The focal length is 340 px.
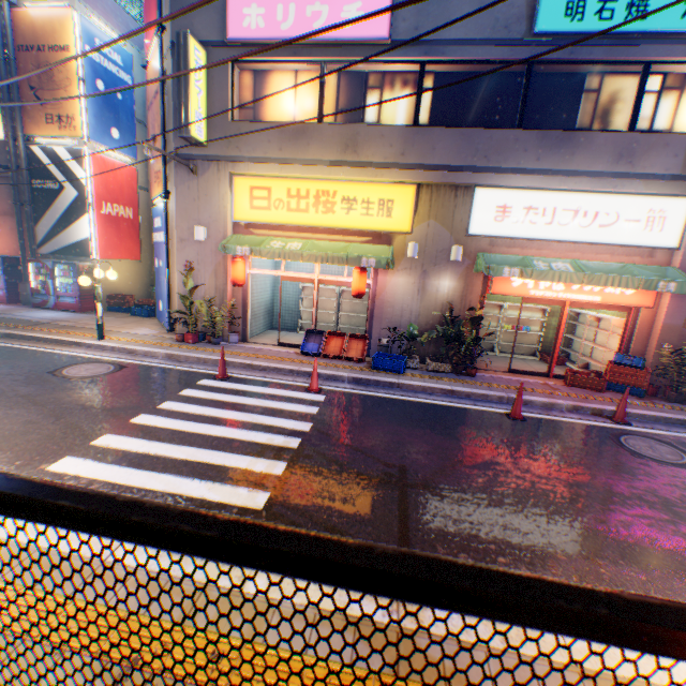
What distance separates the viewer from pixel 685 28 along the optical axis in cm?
809

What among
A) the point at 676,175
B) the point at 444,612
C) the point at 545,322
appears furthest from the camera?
the point at 545,322

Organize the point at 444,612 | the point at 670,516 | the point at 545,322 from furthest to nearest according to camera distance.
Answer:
the point at 545,322 → the point at 670,516 → the point at 444,612

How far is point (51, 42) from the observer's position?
1298 centimetres

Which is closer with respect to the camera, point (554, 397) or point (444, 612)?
point (444, 612)

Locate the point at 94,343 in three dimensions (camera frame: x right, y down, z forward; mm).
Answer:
(-7466, 16, 10320)

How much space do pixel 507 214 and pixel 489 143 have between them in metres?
1.96

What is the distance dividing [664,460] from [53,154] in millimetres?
21687

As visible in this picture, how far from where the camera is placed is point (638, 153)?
8797 millimetres

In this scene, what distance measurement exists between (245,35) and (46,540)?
12.1 m

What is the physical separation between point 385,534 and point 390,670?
5.23 feet

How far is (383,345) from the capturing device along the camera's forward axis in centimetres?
1070

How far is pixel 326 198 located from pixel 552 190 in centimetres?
630

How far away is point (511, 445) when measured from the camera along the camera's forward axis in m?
6.60

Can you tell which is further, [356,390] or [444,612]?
[356,390]

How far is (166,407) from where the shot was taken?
6.96 m

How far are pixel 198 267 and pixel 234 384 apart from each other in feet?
16.1

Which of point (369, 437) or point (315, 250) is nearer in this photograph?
point (369, 437)

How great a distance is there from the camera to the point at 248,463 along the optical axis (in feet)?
17.4

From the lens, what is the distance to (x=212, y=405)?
23.7 ft

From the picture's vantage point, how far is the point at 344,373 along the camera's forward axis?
9422mm

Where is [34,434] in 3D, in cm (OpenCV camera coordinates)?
(-505, 150, 562)

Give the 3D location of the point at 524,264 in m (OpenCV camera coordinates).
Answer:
(4.99, -2.16, 9.42)
